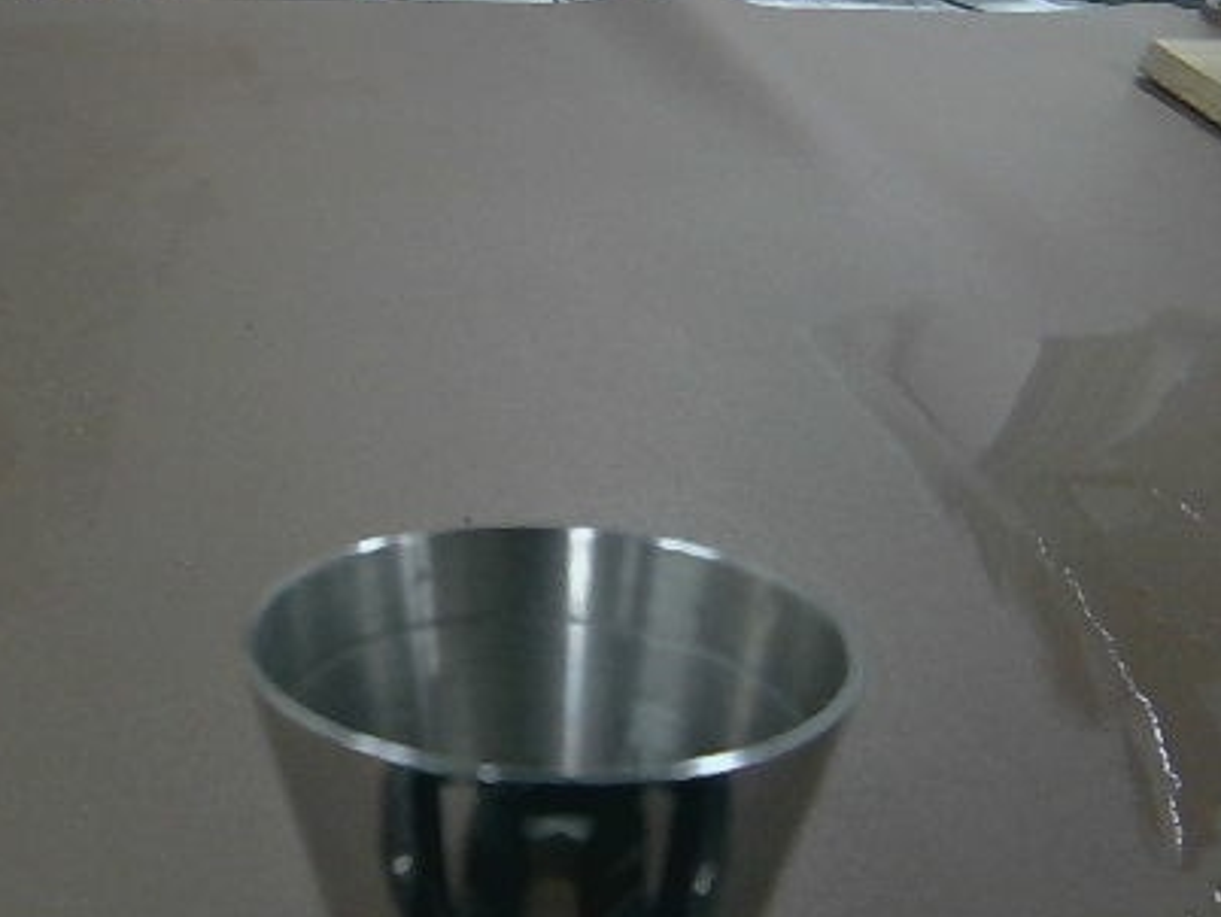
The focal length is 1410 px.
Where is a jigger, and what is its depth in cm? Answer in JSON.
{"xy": [487, 781], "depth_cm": 15.7}
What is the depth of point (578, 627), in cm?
21.1
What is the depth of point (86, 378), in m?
0.365
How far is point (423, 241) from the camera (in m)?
0.445
